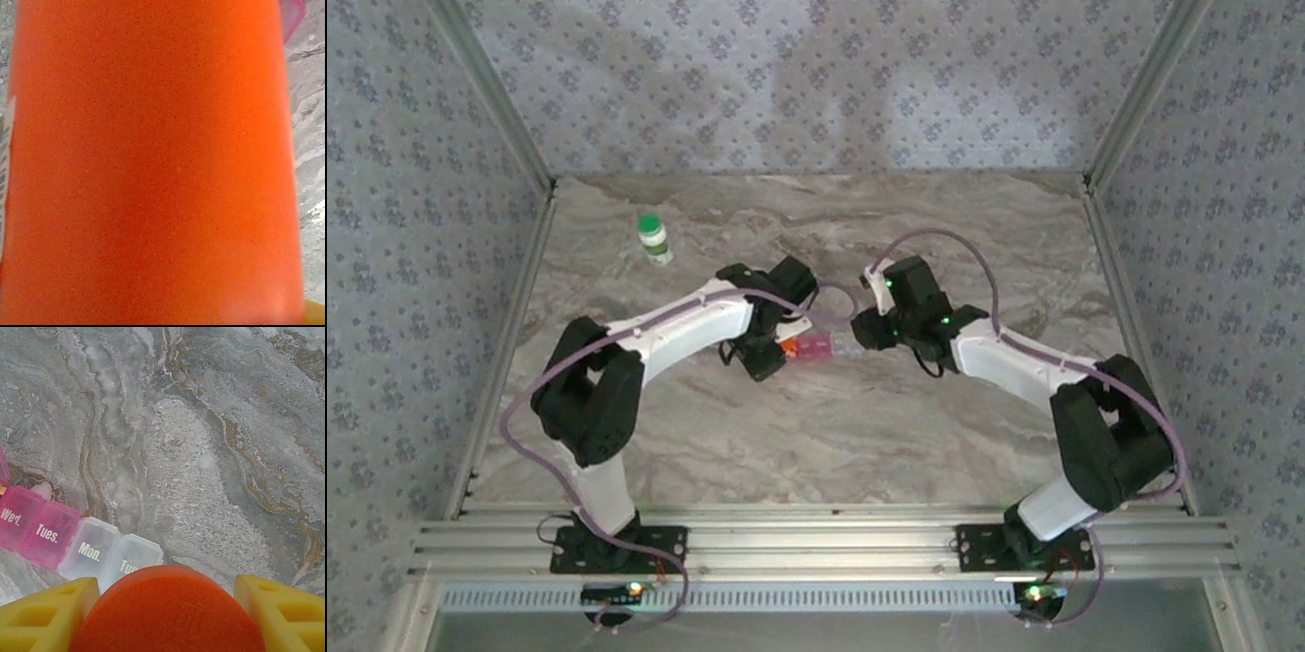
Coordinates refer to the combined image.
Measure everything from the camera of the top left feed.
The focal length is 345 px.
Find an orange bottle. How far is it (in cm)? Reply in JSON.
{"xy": [146, 184], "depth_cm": 5.3}
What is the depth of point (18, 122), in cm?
6.2
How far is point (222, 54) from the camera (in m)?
0.058
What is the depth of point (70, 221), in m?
0.053
